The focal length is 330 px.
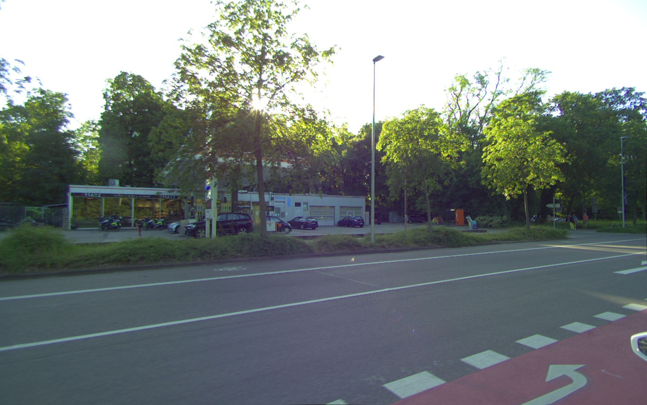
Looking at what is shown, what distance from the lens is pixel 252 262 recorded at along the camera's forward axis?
1061 cm

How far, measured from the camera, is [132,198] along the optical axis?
113 ft

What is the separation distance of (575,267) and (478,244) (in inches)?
302

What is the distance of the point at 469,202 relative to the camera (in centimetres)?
4738

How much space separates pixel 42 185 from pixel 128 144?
10.9 m

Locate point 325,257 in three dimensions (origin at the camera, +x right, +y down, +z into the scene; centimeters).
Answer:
(-2, 176, 1173)

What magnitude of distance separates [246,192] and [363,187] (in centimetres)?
2942

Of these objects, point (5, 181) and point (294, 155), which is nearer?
point (294, 155)

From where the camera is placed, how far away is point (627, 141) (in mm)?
30421

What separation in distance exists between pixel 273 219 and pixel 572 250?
1913cm

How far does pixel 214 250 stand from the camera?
11258 millimetres

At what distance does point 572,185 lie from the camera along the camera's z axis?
38795mm

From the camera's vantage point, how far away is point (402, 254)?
12217mm

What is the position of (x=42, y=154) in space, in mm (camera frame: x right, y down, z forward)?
(-34910, -5982, 40892)

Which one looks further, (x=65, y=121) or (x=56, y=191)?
(x=65, y=121)

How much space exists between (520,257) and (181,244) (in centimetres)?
1128

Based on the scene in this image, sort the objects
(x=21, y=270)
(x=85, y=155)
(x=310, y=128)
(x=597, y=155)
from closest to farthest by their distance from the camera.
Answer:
(x=21, y=270) < (x=310, y=128) < (x=597, y=155) < (x=85, y=155)

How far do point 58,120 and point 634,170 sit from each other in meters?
65.6

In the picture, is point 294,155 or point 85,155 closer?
point 294,155

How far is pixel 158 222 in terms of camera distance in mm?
33052

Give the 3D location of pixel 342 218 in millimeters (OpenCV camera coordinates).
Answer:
(2283, 1781, 44640)

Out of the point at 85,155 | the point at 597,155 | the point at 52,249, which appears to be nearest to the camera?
the point at 52,249

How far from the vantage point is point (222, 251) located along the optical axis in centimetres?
1153
